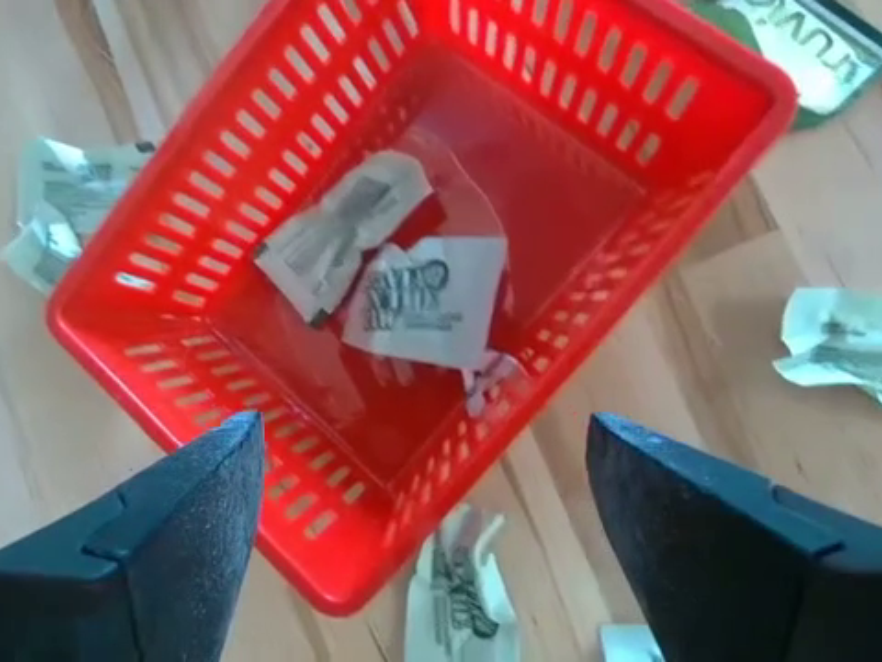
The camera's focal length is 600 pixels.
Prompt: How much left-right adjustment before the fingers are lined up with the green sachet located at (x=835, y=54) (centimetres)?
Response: 11.8 right

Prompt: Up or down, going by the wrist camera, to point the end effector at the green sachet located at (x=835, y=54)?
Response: up

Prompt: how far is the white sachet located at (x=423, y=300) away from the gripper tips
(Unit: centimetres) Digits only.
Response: 7.9

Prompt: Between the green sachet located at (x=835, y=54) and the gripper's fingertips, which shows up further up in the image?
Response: the green sachet located at (x=835, y=54)

